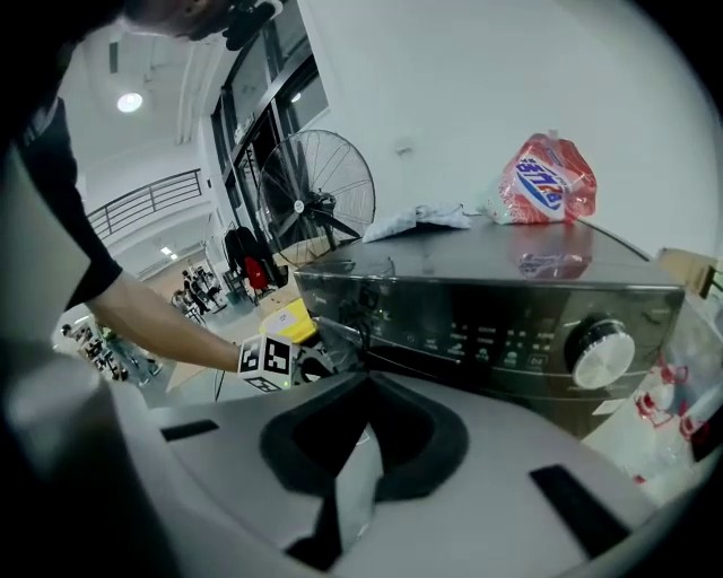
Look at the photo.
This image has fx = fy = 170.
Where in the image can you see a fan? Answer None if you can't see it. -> (318,186)
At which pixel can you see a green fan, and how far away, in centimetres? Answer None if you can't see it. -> None
